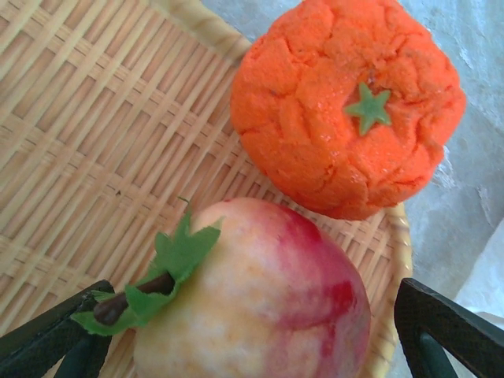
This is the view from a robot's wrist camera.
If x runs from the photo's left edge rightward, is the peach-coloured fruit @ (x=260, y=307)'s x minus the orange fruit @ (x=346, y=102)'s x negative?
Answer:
yes
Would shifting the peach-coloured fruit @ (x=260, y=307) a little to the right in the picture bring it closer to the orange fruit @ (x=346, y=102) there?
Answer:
yes
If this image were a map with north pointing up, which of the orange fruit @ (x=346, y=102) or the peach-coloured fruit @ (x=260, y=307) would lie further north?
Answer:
the orange fruit
